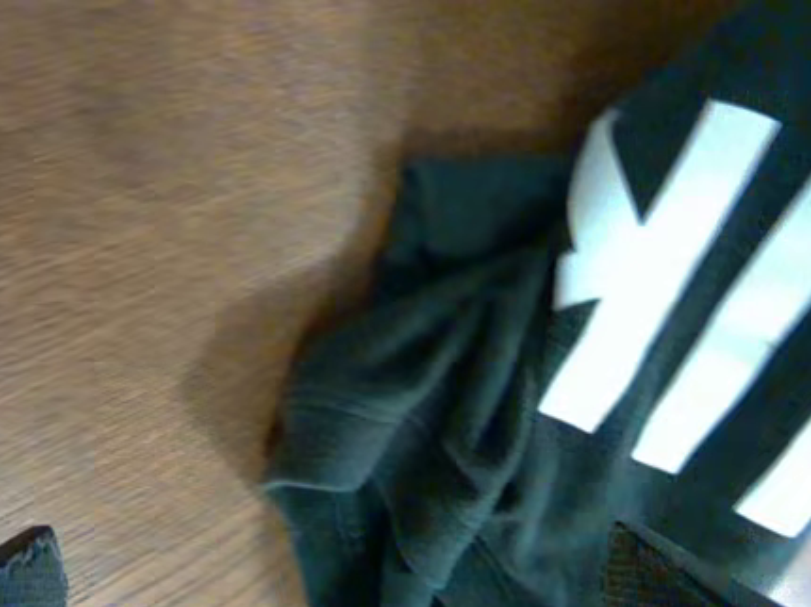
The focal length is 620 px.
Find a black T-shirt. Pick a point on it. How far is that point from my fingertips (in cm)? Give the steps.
Where the fingertips would meet: at (331, 557), depth ≈ 9.5 cm
Black T-shirt: at (634, 351), depth ≈ 14.5 cm
Ahead = object depth - fingertip depth = 14.5 - 9.5 = 5.0 cm
Right of the fingertips ≈ 7.1 cm
Down from the fingertips ≈ -3.1 cm
Distance = √(ahead² + right² + down²) = √(5.0² + 7.1² + (-3.1)²) = 9.2 cm
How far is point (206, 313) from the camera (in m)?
0.155
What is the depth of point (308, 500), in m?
0.172
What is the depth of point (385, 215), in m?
0.167
